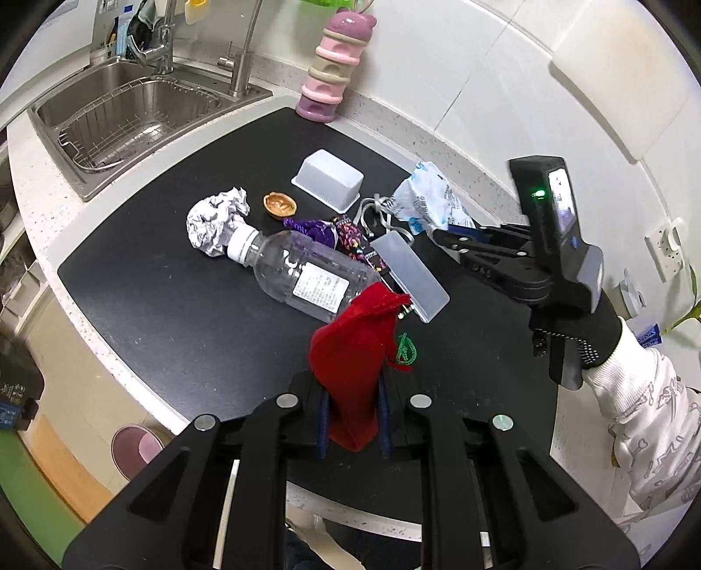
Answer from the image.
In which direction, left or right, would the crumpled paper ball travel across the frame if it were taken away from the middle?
left
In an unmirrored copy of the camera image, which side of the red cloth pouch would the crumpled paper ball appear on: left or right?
left
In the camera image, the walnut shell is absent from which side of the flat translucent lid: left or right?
right
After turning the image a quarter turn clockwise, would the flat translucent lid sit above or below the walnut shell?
below
